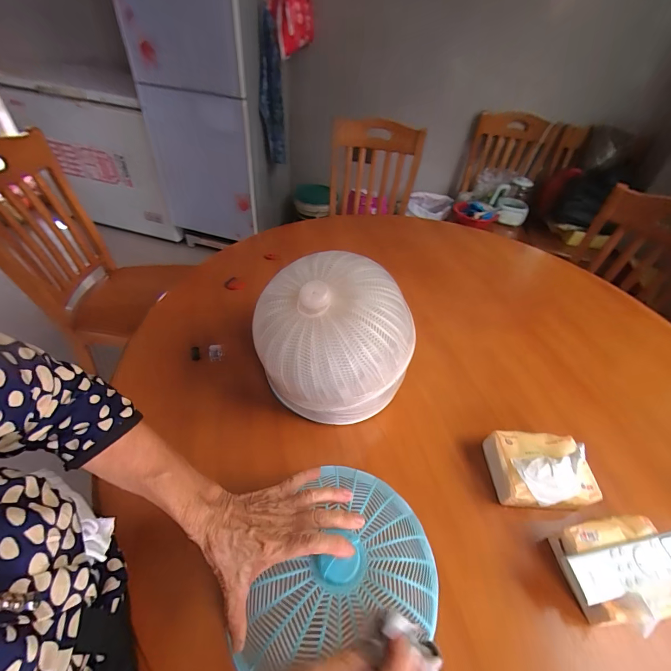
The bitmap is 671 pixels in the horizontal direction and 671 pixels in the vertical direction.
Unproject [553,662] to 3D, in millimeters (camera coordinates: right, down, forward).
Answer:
(242, 363, 374)

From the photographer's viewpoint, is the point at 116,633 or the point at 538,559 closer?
the point at 116,633

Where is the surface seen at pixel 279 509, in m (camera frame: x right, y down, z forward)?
(-0.058, 0.180, 0.349)

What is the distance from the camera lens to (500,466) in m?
0.49

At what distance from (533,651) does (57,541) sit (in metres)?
0.49

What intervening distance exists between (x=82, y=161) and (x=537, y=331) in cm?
255.8

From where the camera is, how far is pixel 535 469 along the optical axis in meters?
0.46

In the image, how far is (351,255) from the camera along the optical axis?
507 mm

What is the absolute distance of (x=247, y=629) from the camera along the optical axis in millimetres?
307

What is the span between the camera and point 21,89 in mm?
1891

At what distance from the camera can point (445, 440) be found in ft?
1.80

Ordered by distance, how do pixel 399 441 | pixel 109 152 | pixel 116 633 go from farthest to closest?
1. pixel 109 152
2. pixel 399 441
3. pixel 116 633

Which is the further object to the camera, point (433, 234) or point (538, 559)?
point (433, 234)

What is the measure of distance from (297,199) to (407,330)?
184.2 centimetres

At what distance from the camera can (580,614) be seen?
408 mm

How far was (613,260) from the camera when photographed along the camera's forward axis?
117.9 cm

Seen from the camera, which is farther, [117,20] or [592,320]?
[117,20]

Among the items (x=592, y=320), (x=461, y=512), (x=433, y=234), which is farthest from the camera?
(x=433, y=234)

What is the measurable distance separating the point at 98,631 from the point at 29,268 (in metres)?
1.09

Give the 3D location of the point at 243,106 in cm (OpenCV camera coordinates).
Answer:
(-41.1, -102.7, 151.3)

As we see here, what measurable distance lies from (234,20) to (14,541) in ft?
5.98

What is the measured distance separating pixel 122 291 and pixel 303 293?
1092 mm

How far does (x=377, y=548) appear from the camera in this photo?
0.34 meters
